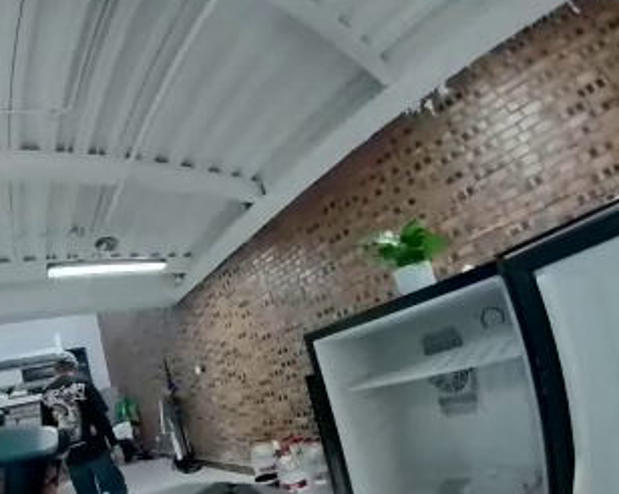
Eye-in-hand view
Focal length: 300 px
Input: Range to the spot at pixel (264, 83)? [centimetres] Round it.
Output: 219 cm.
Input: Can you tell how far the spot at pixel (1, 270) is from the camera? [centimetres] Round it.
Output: 229 cm.
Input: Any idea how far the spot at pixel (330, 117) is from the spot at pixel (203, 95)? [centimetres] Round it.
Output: 106 cm.
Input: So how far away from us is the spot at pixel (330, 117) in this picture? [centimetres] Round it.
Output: 266 cm.
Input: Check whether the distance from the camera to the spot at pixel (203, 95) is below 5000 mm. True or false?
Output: True.
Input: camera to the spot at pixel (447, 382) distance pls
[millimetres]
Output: 621 mm.
